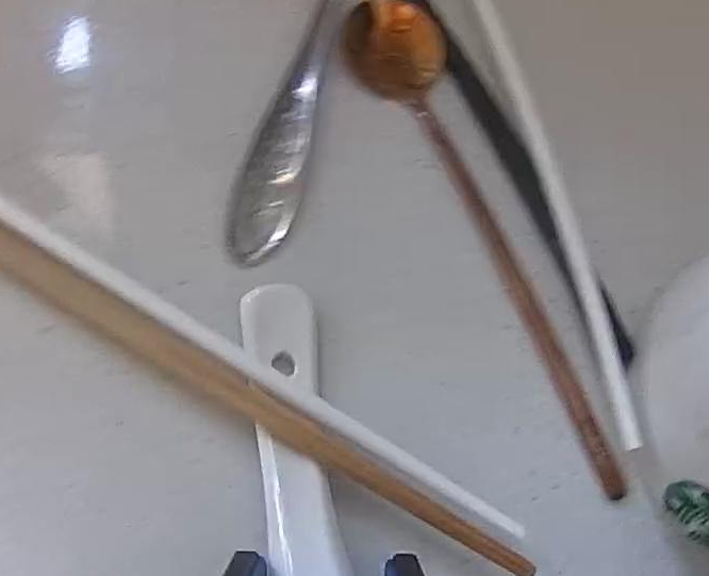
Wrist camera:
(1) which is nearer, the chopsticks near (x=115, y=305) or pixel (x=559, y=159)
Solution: The chopsticks near (x=115, y=305)
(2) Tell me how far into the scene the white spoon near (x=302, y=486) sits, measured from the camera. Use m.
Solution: 0.180m
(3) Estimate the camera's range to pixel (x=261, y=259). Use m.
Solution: 0.201m
